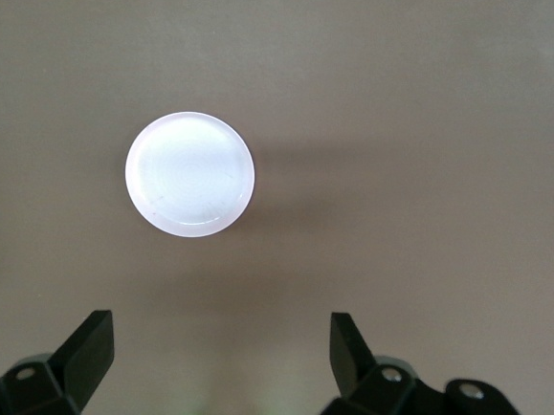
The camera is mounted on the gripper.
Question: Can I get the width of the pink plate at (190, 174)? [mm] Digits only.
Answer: 186

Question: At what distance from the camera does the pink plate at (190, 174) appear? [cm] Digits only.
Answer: 54.8

